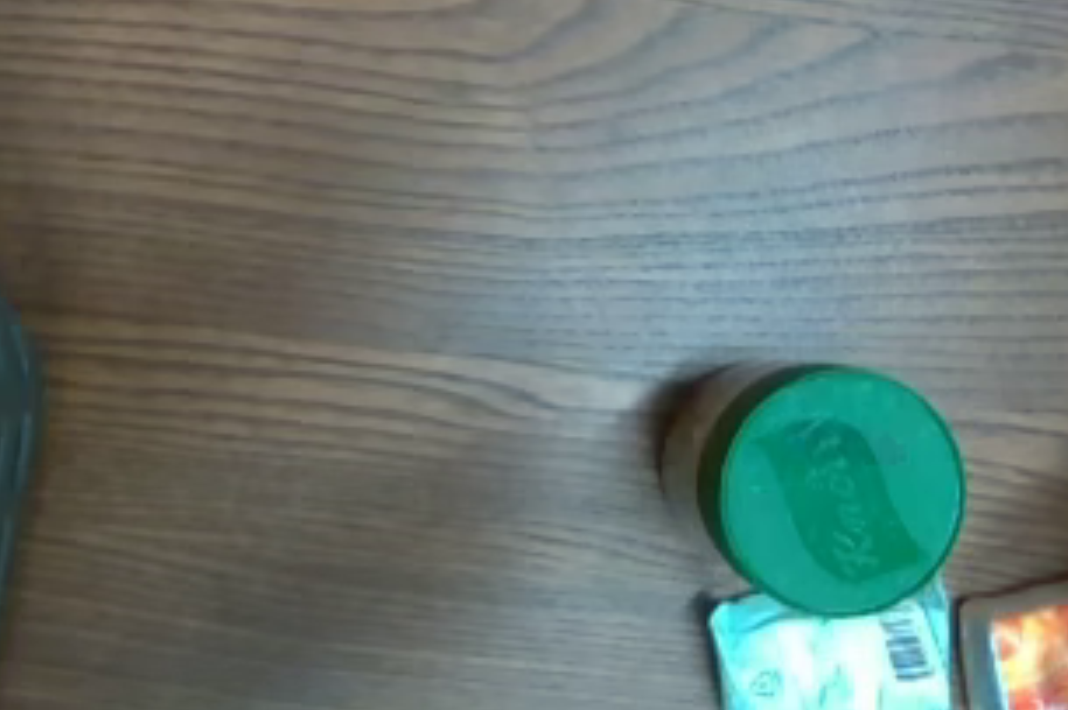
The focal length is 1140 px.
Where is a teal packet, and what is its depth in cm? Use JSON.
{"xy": [831, 680], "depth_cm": 35.7}
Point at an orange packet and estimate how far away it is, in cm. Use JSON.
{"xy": [1052, 638], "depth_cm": 35.9}
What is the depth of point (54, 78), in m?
0.362
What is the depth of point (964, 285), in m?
0.380
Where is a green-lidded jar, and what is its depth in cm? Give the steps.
Position in the image: (817, 484)
Edges: (814, 368), (814, 610)
Size in pixels = 610 - 368 = 242 px
Real size ~ 6.2 cm
Distance from the camera = focal length * real size / size in pixels = 1140 * 6.2 / 242 = 29.2 cm
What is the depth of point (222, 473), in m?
0.370
